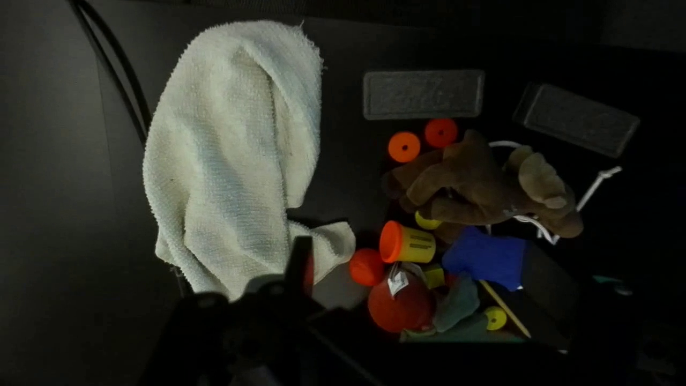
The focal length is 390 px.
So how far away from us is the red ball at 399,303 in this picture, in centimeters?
46.1 centimeters
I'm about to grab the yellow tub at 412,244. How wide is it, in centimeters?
4.0 centimeters
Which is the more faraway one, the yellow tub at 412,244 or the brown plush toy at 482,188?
the yellow tub
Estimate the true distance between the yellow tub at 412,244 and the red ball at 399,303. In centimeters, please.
7.3 centimeters
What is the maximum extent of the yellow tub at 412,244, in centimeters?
6.6 centimeters
